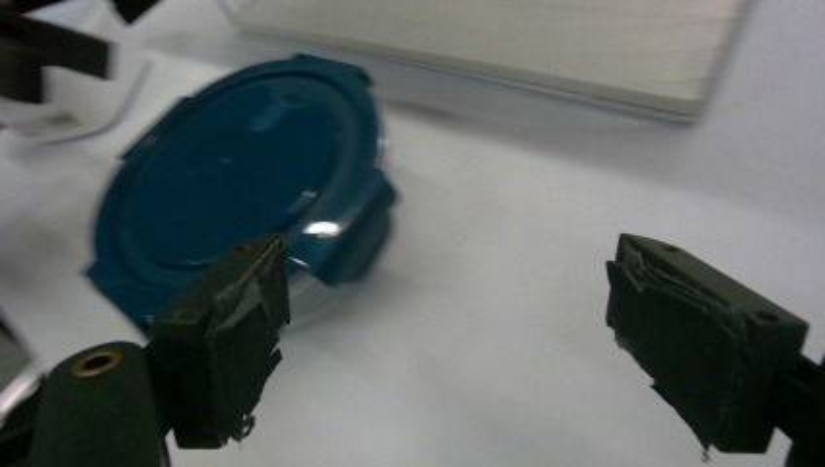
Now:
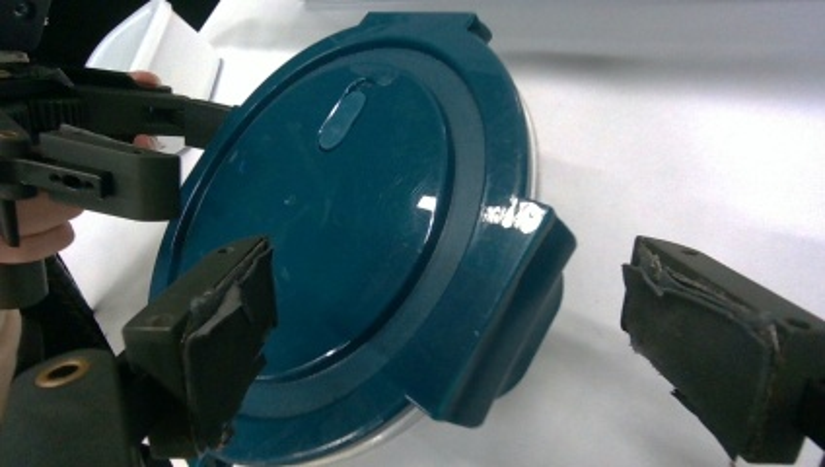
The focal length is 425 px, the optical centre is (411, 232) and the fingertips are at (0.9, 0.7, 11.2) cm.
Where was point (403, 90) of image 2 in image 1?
[313, 105]
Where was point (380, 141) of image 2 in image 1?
[295, 133]
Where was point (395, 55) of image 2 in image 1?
[312, 84]
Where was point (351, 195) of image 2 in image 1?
[272, 163]
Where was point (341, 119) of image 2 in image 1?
[269, 116]
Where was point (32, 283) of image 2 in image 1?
out of view
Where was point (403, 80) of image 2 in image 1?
[315, 101]
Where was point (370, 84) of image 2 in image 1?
[292, 99]
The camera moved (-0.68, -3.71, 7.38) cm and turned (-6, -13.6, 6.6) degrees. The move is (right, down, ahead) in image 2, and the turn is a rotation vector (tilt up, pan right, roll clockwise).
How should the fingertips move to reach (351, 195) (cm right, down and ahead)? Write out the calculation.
Match in image 1: (272, 163)
Lens distortion: small
Without the rotation = (272, 163) rotated by (6, 13.6, -6.6) degrees = (366, 131)
Parallax in y = 131 - 195 = -64 px
Pixels from centre = 131 - 232 = -101 px
Depth = (focal length * move down - pixels from centre * move ahead) / parallax = (425 * (-3.71) - (-101) * 7.38) / (-64) = (-1576.75 - (-745.38)) / (-64) = -831.37 / (-64) = 13.0 cm
Right of the camera = (x - centre x) * depth / focal length = (351 - 411) * 13.0 / 425 = -1.8 cm
Down from the camera = (y - centre y) * depth / focal length = (195 - 232) * 13.0 / 425 = -1.1 cm
From the fingertips = (right, down, depth) - fingertips = (-1.8, -1.1, 13.0) - (0.9, 0.7, 11.2) = (-2.7, -1.8, 1.8) cm
Between the fingers? no
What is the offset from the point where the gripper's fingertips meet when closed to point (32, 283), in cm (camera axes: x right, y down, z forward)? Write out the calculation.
Match in image 1: out of view, so can't triangulate
Depth by eye ~ 20.4 cm
Right of the camera ~ -18.4 cm
Down from the camera ~ 2.4 cm
From the fingertips = (right, down, depth) - fingertips = (-18.4, 2.4, 20.4) - (0.9, 0.7, 11.2) = (-19.3, 1.7, 9.2) cm
Between the fingers? no
